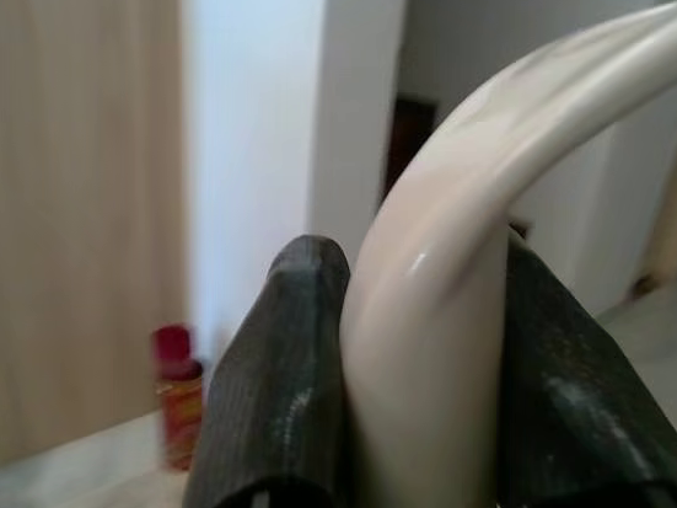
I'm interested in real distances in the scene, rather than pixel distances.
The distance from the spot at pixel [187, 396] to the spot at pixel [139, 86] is 586 millimetres.
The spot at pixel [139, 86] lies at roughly 911 millimetres from the camera.
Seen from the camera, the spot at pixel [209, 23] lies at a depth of 850 millimetres.
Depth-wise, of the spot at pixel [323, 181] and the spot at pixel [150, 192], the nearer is the spot at pixel [323, 181].
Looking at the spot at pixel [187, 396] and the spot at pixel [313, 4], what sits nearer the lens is the spot at pixel [313, 4].
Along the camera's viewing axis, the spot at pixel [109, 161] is 926 millimetres out.
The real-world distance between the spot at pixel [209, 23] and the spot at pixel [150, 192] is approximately 343 millimetres.
